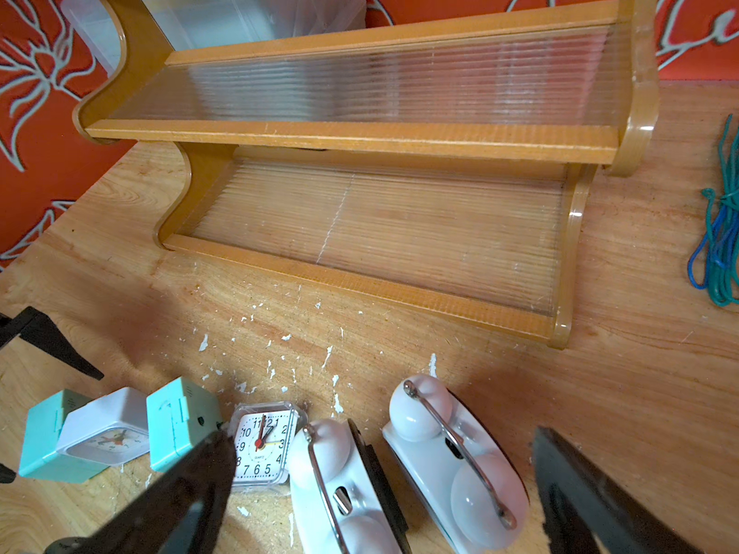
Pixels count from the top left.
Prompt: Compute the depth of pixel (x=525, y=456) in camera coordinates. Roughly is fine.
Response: Around 23 cm.

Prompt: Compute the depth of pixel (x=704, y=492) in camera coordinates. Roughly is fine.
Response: Around 19 cm.

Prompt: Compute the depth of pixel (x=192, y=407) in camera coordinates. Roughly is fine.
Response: Around 27 cm.

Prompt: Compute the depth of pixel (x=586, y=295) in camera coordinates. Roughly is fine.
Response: Around 27 cm.

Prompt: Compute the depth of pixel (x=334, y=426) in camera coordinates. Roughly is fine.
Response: Around 18 cm.

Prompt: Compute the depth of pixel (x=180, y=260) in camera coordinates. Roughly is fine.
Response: Around 44 cm.

